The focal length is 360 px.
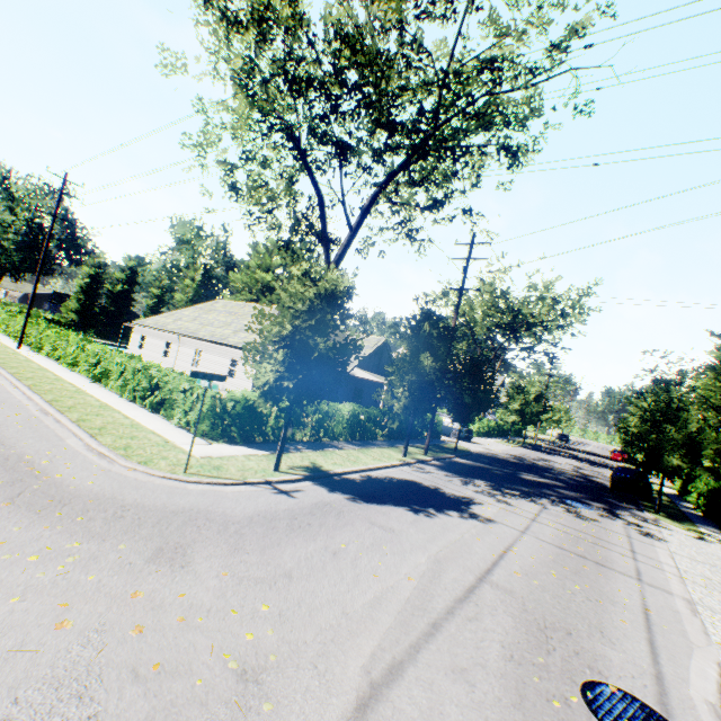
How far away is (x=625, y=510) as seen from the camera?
16844 millimetres

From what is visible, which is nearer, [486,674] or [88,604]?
[88,604]

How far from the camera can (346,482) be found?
11.3 m

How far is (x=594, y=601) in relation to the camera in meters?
7.20

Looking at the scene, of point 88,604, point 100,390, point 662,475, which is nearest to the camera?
point 88,604

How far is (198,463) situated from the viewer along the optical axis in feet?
31.5

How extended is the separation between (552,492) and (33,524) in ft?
61.2

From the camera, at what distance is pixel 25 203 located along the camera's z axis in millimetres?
55969

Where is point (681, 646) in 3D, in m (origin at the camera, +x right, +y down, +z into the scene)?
(5.58, 4.98, 6.28)

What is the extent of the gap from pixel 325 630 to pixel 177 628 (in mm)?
1781

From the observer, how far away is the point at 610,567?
9.22 metres

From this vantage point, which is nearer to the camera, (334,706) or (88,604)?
(334,706)

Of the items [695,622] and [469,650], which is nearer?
[469,650]

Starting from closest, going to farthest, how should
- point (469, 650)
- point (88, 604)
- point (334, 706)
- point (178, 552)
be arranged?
point (334, 706) < point (88, 604) < point (469, 650) < point (178, 552)

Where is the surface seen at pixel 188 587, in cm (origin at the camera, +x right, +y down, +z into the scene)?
(-233, 308, 489)

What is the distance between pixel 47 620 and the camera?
3.88 metres

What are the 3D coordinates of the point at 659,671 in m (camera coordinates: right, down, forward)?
(4.54, 4.73, 5.47)

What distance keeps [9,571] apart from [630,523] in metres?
18.7

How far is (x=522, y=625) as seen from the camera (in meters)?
5.82

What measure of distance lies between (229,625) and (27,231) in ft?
262

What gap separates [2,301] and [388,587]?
95652mm

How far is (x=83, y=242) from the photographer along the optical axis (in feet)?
228

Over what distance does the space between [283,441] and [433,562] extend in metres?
5.19
